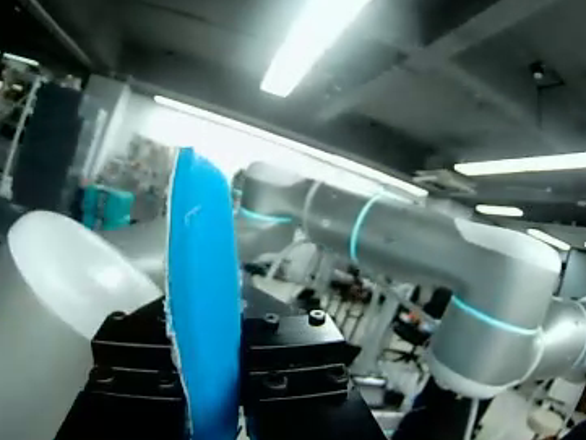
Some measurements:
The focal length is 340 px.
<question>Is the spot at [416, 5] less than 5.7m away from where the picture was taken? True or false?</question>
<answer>True.</answer>
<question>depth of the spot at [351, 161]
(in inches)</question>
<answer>I'd estimate 244.0in.</answer>
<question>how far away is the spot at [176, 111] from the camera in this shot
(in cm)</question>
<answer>568.8cm from the camera.</answer>
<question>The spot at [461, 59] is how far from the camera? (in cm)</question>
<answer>Its depth is about 274.1cm.</answer>
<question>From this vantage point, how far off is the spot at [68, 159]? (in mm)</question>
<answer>Somewhere near 1486mm.</answer>
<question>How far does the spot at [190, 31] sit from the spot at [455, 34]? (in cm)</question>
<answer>approx 355.6cm</answer>
